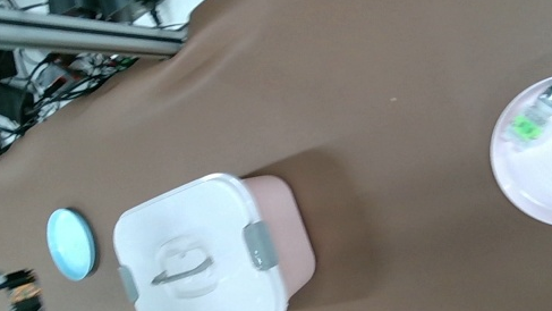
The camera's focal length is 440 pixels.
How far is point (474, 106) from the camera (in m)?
0.575
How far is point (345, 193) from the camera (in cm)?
69.4
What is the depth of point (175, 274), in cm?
70.1
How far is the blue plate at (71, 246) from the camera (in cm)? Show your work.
Actual size ≈ 18.2 cm
Edges: (62, 209), (80, 279)
Size in pixels = √((80 − 62)² + (279 − 209)²) = 72 px
Distance = focal length × actual size / size in pixels = 440 × 18.2 / 72 = 111.2 cm
